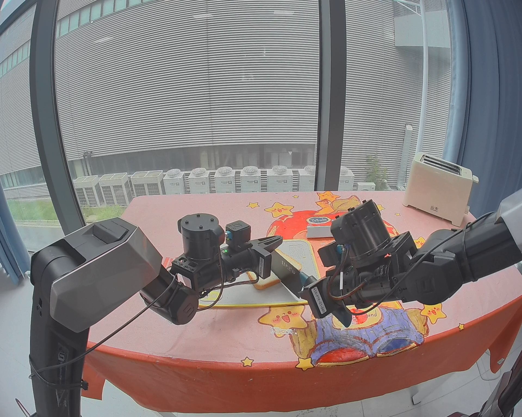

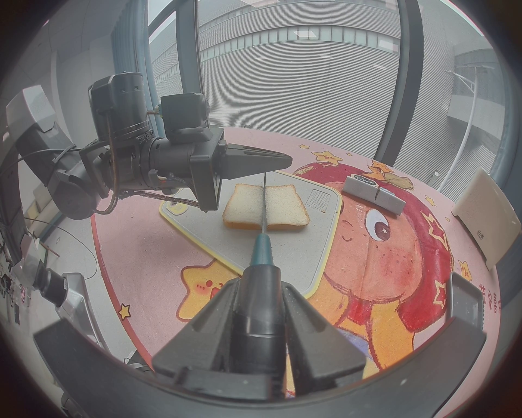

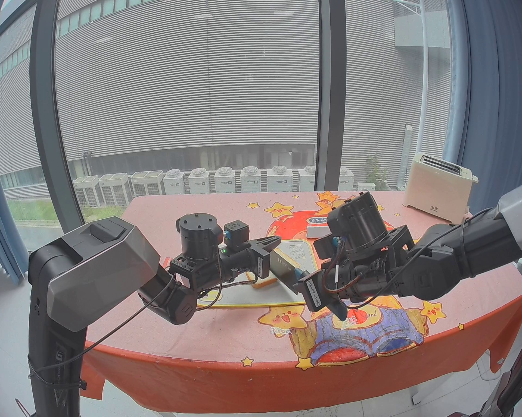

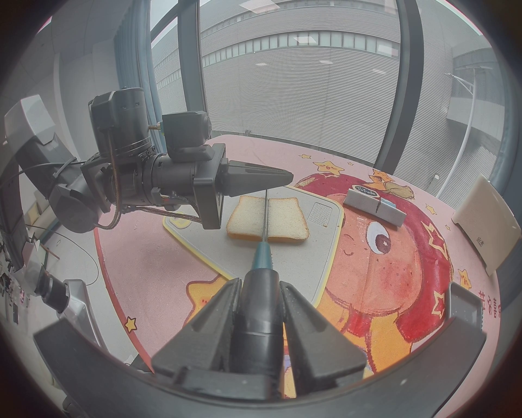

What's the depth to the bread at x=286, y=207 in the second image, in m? about 0.182 m
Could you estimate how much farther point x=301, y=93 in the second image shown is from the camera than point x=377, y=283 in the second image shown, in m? about 0.533 m
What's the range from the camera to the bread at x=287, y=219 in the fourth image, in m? about 0.189 m
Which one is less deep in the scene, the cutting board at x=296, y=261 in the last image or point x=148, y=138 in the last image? point x=148, y=138 in the last image
